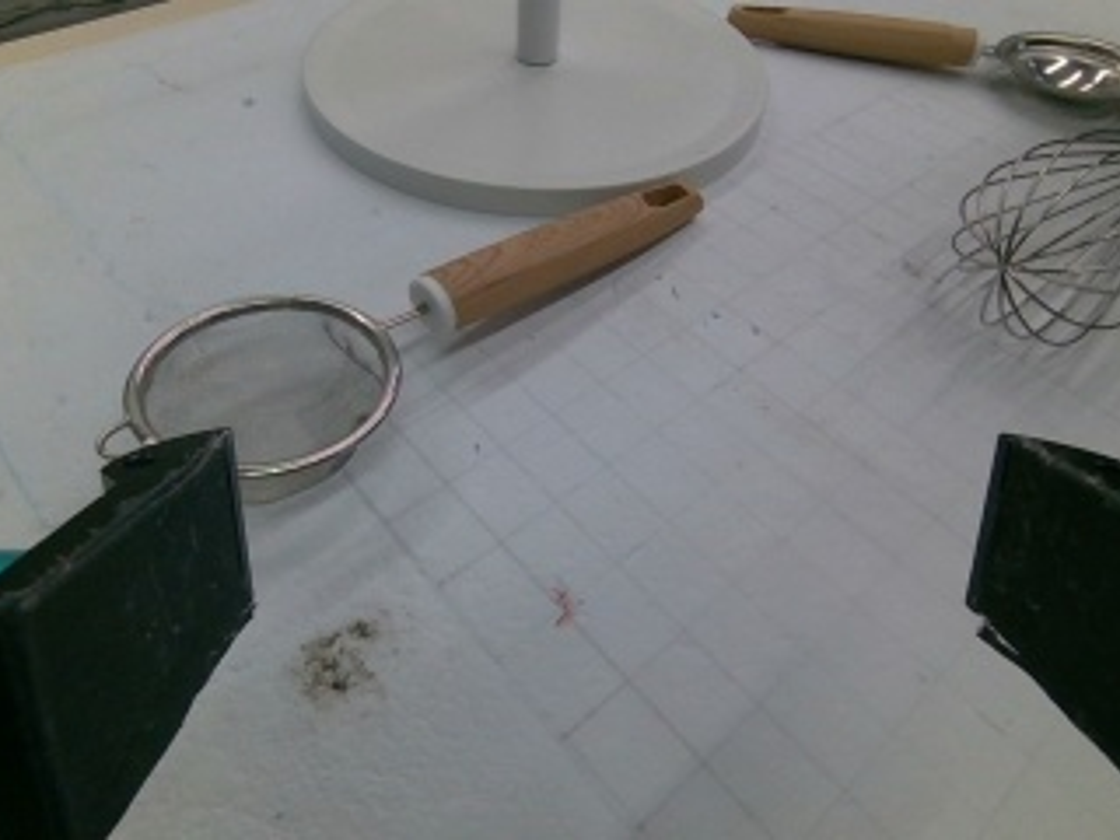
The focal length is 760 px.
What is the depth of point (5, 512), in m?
0.199
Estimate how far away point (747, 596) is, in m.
0.192
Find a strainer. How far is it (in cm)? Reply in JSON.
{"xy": [278, 365], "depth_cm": 23.4}
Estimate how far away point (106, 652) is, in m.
0.065
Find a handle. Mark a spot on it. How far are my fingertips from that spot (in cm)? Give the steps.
Where the fingertips would meet: at (597, 469), depth ≈ 11.4 cm
Handle: at (519, 271), depth ≈ 23.6 cm
Forward = object depth - fingertip depth = 23.6 - 11.4 = 12.2 cm
Right of the fingertips ≈ -1.4 cm
Down from the fingertips ≈ -5.3 cm
Total distance = √(forward² + right² + down²) = √(12.2² + (-1.4)² + (-5.3)²) = 13.4 cm
